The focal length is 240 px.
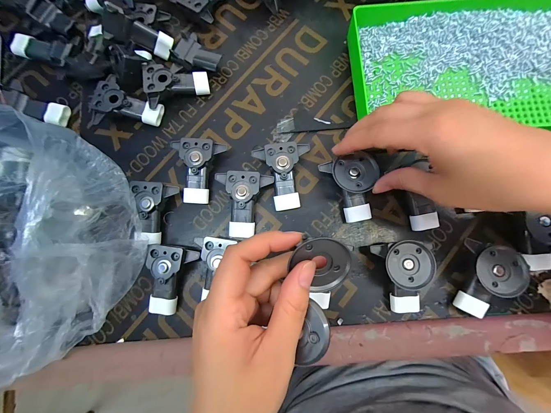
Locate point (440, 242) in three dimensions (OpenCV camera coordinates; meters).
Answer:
(0.167, 0.037, 0.241)

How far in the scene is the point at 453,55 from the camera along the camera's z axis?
0.841 feet

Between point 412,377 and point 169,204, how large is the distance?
0.318 meters

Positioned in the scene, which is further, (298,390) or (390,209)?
(298,390)

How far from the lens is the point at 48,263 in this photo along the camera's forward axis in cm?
19.6

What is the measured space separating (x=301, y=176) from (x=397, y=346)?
0.185 m

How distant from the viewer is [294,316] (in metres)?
0.141

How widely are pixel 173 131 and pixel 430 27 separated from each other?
30.3 centimetres

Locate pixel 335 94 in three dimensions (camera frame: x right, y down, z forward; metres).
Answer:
(0.069, -0.128, 0.273)

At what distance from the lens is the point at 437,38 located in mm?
258

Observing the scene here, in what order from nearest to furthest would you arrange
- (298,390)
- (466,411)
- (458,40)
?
(466,411)
(458,40)
(298,390)

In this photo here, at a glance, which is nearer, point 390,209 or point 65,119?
point 390,209

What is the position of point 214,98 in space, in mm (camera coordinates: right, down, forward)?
(-72, -126, 280)

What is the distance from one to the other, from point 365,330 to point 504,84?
0.292 m

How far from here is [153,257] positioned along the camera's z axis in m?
0.222

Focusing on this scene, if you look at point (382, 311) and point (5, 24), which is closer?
point (382, 311)

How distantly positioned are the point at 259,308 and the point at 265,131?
0.605 feet

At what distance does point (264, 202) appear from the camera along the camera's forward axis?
0.832 ft

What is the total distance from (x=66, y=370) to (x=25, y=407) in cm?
17.6

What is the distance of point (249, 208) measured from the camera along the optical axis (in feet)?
0.780

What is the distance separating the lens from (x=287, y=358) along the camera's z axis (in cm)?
13.7

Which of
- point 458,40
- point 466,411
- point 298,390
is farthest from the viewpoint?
point 298,390

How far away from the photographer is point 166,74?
258 millimetres
